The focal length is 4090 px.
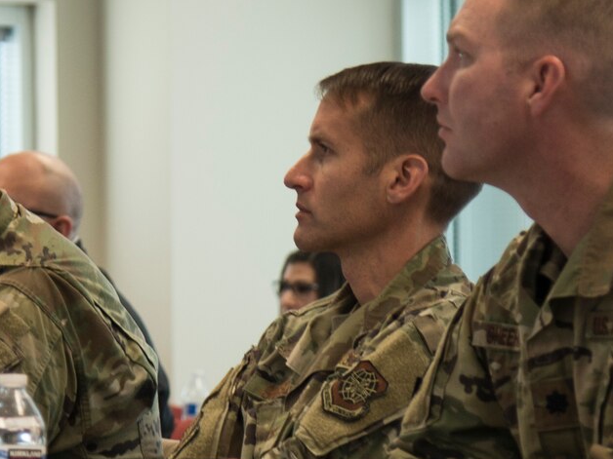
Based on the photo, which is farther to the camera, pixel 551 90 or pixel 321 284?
pixel 321 284

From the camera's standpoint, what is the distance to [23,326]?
5.81 m

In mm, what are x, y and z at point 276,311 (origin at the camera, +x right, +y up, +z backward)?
(-111, -305, -15220)

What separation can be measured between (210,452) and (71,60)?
32.5 feet

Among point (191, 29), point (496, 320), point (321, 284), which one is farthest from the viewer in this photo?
point (191, 29)

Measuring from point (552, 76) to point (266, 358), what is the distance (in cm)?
154

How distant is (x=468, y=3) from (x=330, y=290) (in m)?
7.47

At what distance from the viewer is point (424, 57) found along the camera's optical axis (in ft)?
52.3

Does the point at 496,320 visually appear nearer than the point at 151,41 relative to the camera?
Yes

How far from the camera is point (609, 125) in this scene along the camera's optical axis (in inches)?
186

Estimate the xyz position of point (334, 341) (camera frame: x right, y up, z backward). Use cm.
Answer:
(4, -16, -586)

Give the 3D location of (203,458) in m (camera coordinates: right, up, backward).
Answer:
(-0.16, -0.35, -6.22)

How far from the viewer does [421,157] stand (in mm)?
6063

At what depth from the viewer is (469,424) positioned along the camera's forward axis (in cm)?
465

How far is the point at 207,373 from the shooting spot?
15193mm

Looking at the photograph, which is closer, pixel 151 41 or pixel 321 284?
pixel 321 284

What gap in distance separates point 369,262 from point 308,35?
9.71 metres

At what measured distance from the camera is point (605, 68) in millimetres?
4772

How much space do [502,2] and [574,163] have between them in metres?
0.28

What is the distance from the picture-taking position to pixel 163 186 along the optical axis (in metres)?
15.3

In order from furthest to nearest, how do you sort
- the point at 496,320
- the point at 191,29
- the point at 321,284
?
the point at 191,29, the point at 321,284, the point at 496,320

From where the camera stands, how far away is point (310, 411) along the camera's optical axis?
17.7 feet

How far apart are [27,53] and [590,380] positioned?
471 inches
